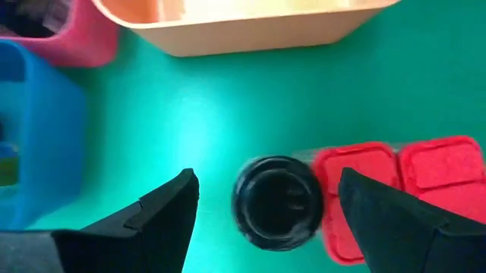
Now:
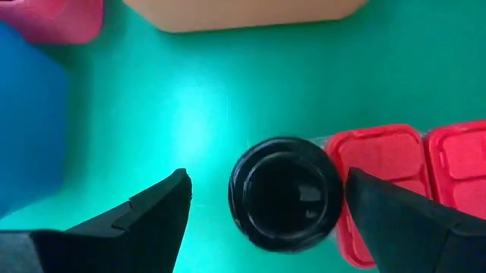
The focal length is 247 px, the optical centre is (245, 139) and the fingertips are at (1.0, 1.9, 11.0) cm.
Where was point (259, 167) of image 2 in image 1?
[257, 180]
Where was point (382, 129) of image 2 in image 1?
[360, 146]
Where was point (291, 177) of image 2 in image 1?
[283, 188]
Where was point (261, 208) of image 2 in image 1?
[258, 214]
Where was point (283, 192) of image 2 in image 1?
[276, 200]
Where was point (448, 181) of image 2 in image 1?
[416, 190]
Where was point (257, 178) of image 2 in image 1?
[256, 189]
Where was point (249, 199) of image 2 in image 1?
[249, 206]
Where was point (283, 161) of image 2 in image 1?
[277, 175]
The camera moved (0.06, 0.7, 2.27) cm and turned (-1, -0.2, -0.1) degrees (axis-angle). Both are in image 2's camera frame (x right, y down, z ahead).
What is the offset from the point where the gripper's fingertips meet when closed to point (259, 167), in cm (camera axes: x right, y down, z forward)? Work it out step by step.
Same point in image 1: (257, 180)
Lens distortion: small
Corrected for the turn = (257, 180) rotated by (1, 0.2, 0.1) degrees = (258, 176)
Shift in y = 176 − 167 = 9 px, too small to triangulate
Depth ≈ 9.5 cm
Right of the camera = (x − centre x) × depth / focal length = (259 − 245) × 9.5 / 247 = 0.5 cm
Down from the camera = (y − centre y) × depth / focal length = (167 − 139) × 9.5 / 247 = 1.1 cm
From the fingertips = (right, down, depth) − fingertips = (0.5, 1.1, 9.5) − (1.0, 1.9, 11.0) = (-0.5, -0.8, -1.5) cm
If I closed now, would that point be between the fingertips? maybe
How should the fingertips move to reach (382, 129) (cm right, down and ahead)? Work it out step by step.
Same point in image 1: (360, 146)
Lens distortion: small
Corrected for the turn = (360, 146) rotated by (1, 0.2, 0.1) degrees = (361, 142)
Shift in x = 361 − 382 = -21 px
Pixels from centre = 361 − 245 = 116 px
Depth = (focal length × move right − pixels from centre × move ahead) / shift = (247 × 0.06 − 116 × 2.27) / (-21) = (14.82 − 263.32) / (-21) = -248.5 / (-21) = 11.8 cm
Right of the camera = (x − centre x) × depth / focal length = (382 − 245) × 11.8 / 247 = 6.5 cm
Down from the camera = (y − centre y) × depth / focal length = (129 − 139) × 11.8 / 247 = -0.5 cm
From the fingertips = (right, down, depth) − fingertips = (6.5, -0.5, 11.8) − (1.0, 1.9, 11.0) = (5.5, -2.4, 0.8) cm
If I closed now, would that point be between the fingertips? no
